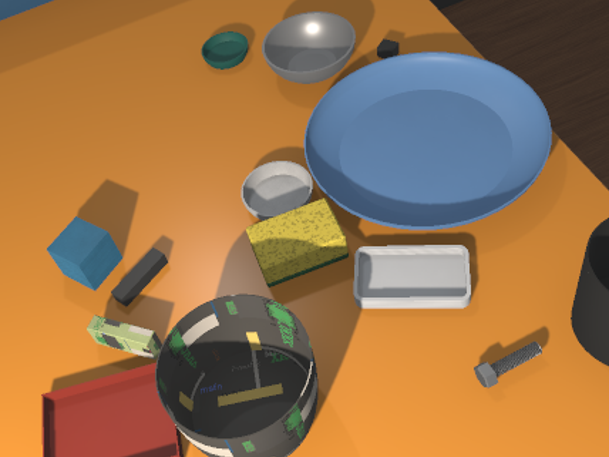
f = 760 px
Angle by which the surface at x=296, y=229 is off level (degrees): 0 degrees
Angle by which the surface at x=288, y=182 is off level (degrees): 2 degrees
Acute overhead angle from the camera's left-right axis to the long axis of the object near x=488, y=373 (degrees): 27 degrees
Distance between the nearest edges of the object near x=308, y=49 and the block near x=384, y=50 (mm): 29 mm
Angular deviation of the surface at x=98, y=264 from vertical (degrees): 0 degrees
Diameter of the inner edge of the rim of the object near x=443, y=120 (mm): 247 mm
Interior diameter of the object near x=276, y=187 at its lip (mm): 71 mm
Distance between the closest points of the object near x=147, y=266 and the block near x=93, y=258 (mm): 27 mm
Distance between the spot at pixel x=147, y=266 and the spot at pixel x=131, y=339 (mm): 92 mm
